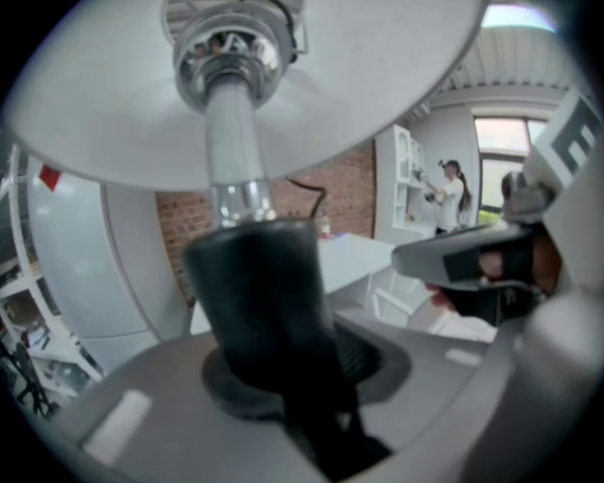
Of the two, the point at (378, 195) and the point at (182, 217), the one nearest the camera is the point at (182, 217).
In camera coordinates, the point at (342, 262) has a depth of 77.3 centimetres.
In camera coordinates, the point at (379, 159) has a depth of 142.7 centimetres.
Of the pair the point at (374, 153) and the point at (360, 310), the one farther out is the point at (374, 153).
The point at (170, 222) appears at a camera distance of 75.4 centimetres.
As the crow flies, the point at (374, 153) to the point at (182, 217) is 203.2 centimetres.
